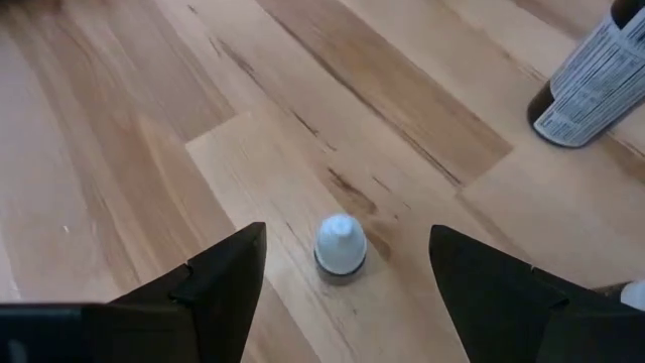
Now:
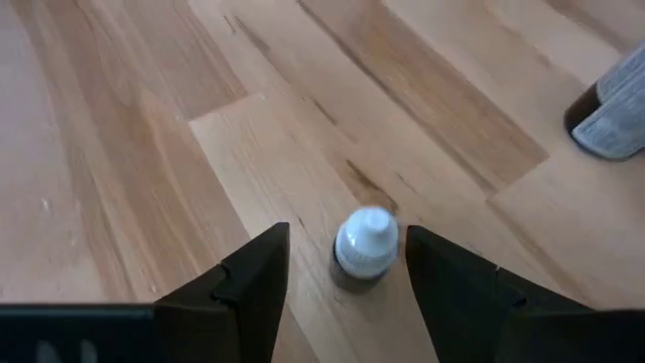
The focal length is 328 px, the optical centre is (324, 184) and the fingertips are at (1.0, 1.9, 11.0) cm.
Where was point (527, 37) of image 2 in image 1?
[490, 34]
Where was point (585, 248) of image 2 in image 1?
[544, 231]
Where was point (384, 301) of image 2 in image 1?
[366, 293]
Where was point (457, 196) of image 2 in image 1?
[428, 192]
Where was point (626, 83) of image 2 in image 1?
[570, 81]
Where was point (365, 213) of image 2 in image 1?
[333, 222]
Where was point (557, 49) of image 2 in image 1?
[519, 43]
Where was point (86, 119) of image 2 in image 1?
[94, 147]
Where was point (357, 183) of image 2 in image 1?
[338, 187]
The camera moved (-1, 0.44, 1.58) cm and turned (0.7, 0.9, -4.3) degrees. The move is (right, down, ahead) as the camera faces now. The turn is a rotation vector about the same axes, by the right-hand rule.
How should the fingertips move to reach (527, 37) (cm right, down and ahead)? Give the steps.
Same point in image 1: (490, 34)
Lens distortion: small
Without the rotation = (490, 34) rotated by (-0.7, -0.9, 4.3) degrees = (493, 52)
Shift in x = 493 − 527 = -34 px
Pixels from centre = 493 − 324 = 169 px
Depth = (focal length × move right − pixels from centre × move ahead) / shift = (328 × (-1) − 169 × 1.58) / (-34) = (-328 − 267.02) / (-34) = -595.02 / (-34) = 17.5 cm
Right of the camera ≈ 11.0 cm
Down from the camera ≈ -7.9 cm
From the fingertips = (right, down, depth) − fingertips = (11.0, -7.9, 17.5) − (1.0, 1.9, 11.0) = (10.0, -9.8, 6.5) cm
If I closed now, would that point be between the fingertips? no
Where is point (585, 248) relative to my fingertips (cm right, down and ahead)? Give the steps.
Same point in image 1: (544, 231)
Lens distortion: small
Without the rotation = (544, 231) rotated by (-0.7, -0.9, 4.3) degrees = (533, 251)
Shift in x = 533 − 585 = -52 px
Pixels from centre = 533 − 324 = 209 px
Depth = (focal length × move right − pixels from centre × move ahead) / shift = (328 × (-1) − 209 × 1.58) / (-52) = (-328 − 330.22) / (-52) = -658.22 / (-52) = 12.7 cm
Right of the camera = (x − centre x) × depth / focal length = (585 − 324) × 12.7 / 328 = 10.1 cm
Down from the camera = (y − centre y) × depth / focal length = (248 − 184) × 12.7 / 328 = 2.5 cm
From the fingertips = (right, down, depth) − fingertips = (10.1, 2.5, 12.7) − (1.0, 1.9, 11.0) = (9.1, 0.6, 1.7) cm
If I closed now, would that point be between the fingertips? no
